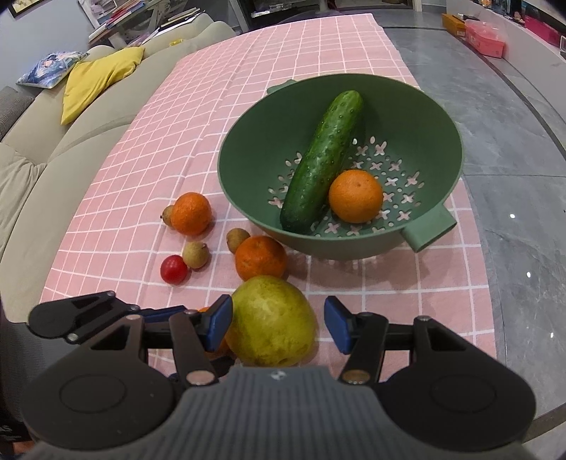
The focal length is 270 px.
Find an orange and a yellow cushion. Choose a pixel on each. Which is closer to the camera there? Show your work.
Orange: pixel (356, 196), depth ≈ 20.4 cm
Yellow cushion: pixel (99, 78), depth ≈ 82.1 cm
Depths: 20.4 < 82.1
Closer: orange
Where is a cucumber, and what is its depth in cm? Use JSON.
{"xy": [322, 163], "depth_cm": 22.1}
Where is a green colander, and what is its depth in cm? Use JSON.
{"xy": [456, 142], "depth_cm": 15.5}
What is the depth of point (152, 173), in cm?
37.4
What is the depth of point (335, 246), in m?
0.153
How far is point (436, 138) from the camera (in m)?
0.186
